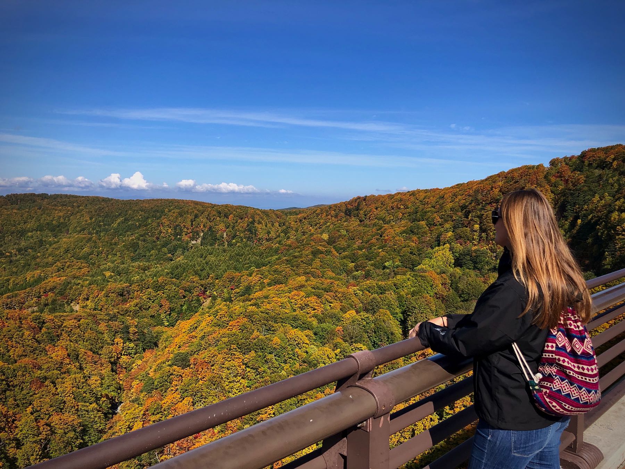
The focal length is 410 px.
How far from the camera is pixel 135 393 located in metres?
35.5

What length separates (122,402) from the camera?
39.7 metres

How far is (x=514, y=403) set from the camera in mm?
1563

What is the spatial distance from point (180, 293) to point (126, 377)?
14705 mm

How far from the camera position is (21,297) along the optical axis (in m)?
55.8

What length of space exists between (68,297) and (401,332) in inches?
1839

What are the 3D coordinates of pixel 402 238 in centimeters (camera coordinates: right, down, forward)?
(1339, 54, 6059)

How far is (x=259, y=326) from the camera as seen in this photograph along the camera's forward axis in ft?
115

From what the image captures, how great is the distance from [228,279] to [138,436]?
57497 mm

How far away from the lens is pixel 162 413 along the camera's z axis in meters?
29.5

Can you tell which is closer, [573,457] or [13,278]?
[573,457]

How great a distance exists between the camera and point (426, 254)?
187ft

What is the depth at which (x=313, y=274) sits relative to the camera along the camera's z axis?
50312 millimetres

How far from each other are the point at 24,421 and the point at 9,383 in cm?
658

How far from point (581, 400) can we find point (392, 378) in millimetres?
729

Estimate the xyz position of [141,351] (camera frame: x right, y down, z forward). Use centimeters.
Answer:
(-2056, 1402, 4875)

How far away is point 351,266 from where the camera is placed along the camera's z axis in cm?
5491

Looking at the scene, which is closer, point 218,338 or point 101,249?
point 218,338

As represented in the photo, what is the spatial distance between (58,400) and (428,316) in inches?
1298

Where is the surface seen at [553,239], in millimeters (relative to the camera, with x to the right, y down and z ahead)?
(985, 22, 1660)

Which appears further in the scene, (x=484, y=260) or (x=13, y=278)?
(x=13, y=278)

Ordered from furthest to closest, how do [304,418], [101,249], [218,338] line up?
[101,249]
[218,338]
[304,418]

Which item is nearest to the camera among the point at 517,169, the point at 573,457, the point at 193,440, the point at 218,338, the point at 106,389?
the point at 573,457
